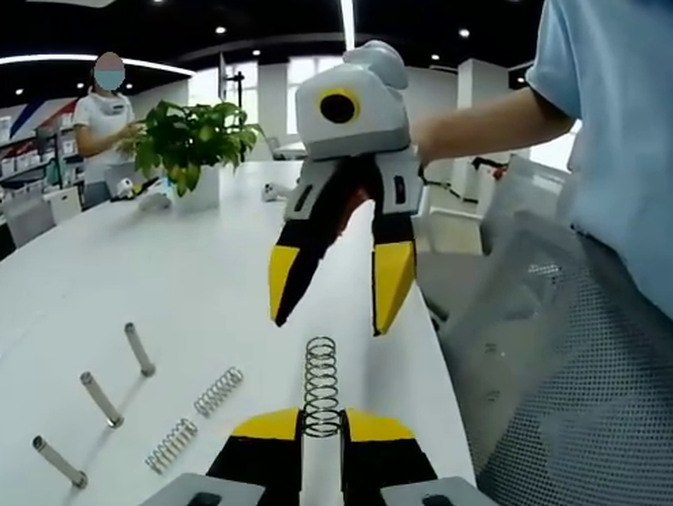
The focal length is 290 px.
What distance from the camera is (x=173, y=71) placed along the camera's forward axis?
4.35 metres

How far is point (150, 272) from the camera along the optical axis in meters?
0.41

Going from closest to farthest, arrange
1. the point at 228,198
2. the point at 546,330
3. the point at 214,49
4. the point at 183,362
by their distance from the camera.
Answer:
1. the point at 546,330
2. the point at 183,362
3. the point at 228,198
4. the point at 214,49

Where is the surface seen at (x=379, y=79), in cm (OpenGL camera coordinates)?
(2.8, 11.3, -16.2)

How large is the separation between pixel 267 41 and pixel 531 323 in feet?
17.72

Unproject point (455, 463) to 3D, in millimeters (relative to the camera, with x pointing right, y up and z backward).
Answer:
(91, -153, -158)

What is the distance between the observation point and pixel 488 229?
113.7 centimetres

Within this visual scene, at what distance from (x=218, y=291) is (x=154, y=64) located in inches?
236.58

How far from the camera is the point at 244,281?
0.39m

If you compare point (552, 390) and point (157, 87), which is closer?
point (552, 390)

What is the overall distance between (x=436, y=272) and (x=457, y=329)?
811 mm

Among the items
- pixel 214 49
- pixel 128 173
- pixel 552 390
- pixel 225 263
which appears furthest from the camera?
pixel 214 49

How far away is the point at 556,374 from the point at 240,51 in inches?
240.75

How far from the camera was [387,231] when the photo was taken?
0.531 ft

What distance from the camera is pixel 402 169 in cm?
18.6

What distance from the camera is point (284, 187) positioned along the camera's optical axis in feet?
2.63

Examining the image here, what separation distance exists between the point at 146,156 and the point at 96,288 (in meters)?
0.44

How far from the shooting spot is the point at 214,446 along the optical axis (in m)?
0.17

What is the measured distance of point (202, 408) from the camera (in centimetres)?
18.9

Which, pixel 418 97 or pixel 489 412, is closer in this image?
pixel 489 412

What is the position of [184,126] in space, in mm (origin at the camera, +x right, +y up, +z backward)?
(-376, 327, -602)

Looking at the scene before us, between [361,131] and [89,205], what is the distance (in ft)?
4.88
